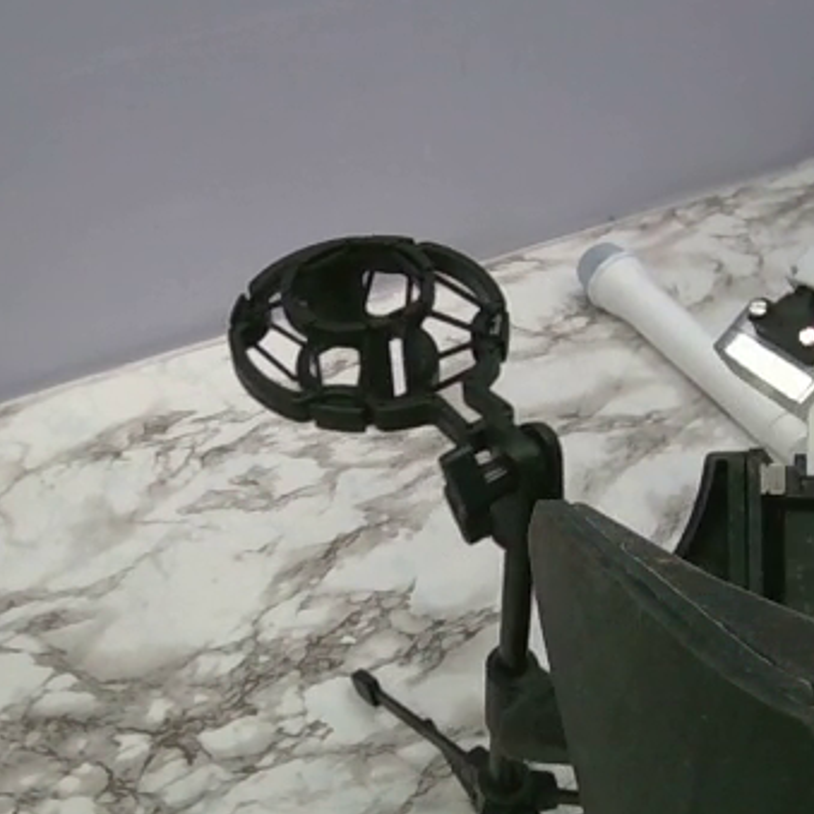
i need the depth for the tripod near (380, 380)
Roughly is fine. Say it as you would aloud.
twelve inches
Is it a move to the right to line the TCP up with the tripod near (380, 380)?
yep
